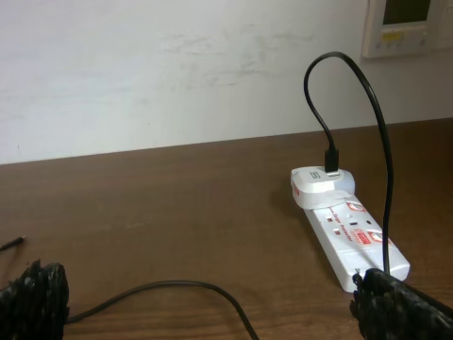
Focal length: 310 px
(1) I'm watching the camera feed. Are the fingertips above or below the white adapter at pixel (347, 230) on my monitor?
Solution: below
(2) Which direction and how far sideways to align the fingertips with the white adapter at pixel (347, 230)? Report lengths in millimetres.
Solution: right by 140mm
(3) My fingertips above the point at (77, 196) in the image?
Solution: no
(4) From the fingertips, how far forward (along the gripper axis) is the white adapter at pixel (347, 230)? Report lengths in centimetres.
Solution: approximately 20.0cm
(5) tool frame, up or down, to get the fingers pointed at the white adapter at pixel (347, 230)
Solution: down
